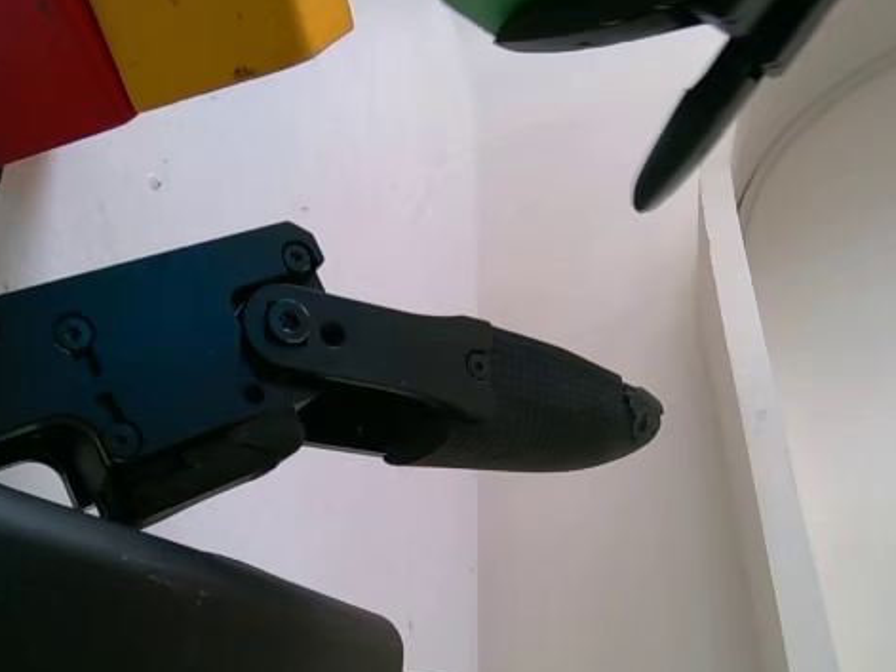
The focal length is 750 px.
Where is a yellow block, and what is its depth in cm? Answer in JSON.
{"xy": [183, 39], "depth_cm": 16.2}
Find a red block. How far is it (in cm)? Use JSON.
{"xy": [14, 52], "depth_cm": 16.9}
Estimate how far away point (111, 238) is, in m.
0.24
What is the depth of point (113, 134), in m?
0.24
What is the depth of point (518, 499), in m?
0.75
